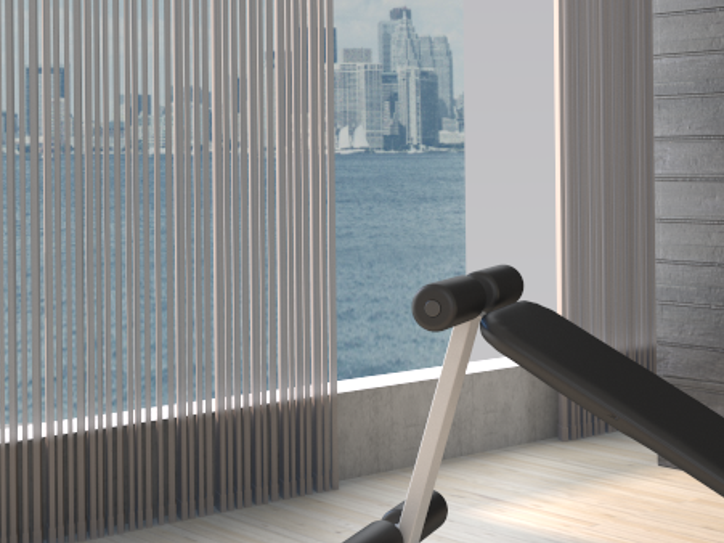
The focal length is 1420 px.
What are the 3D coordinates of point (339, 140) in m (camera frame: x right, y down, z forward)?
(-0.52, -3.07, 33.45)

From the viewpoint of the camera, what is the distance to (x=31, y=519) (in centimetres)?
375

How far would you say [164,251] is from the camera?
33.2 m

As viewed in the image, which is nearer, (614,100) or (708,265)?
(708,265)

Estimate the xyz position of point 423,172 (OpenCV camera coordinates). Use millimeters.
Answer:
(1451, -2344, 33763)

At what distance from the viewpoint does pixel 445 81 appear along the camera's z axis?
33.7 metres

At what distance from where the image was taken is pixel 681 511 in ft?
12.6

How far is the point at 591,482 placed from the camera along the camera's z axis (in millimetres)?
4198

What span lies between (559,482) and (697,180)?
98 cm

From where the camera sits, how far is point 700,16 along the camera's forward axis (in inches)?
163

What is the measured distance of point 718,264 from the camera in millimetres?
4153

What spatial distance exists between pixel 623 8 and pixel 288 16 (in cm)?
143

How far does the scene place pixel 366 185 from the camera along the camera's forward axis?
110ft

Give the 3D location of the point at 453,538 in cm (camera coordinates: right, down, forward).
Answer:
(23, 67, 364)

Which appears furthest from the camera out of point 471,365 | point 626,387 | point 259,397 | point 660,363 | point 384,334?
point 384,334

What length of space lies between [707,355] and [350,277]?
29.6 m

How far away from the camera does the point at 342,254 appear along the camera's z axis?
3368 centimetres

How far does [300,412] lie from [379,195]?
29626 millimetres

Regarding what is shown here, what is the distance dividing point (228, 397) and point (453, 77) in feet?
99.1

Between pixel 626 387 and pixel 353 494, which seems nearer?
pixel 626 387

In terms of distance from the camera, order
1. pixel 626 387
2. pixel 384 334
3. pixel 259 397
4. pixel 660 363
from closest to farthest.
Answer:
pixel 626 387
pixel 259 397
pixel 660 363
pixel 384 334

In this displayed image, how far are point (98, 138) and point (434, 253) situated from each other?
3035 cm

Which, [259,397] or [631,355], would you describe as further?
[631,355]
